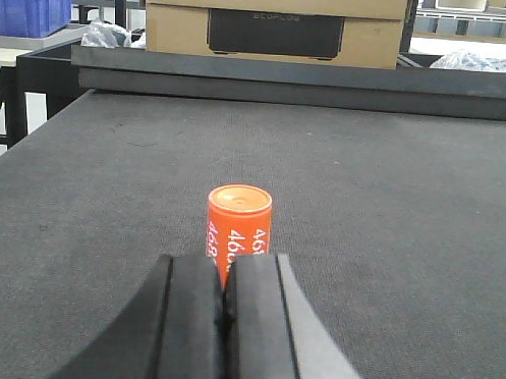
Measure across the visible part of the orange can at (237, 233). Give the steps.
True span ≈ 4.4 cm
Opposite edges: (207, 233), (270, 235)
Apparent span = √((270 - 207)² + (235 - 233)²) = 63 px
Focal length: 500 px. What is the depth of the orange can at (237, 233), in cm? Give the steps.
Distance = focal length × true span / apparent span = 500 × 4.4 / 63 = 34.9 cm
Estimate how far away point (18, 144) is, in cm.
67.5
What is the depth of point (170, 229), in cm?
46.6
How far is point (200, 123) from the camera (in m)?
0.777
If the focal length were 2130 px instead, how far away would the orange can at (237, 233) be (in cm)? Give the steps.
Distance = focal length × true span / apparent span = 2130 × 4.4 / 63 = 148.8 cm
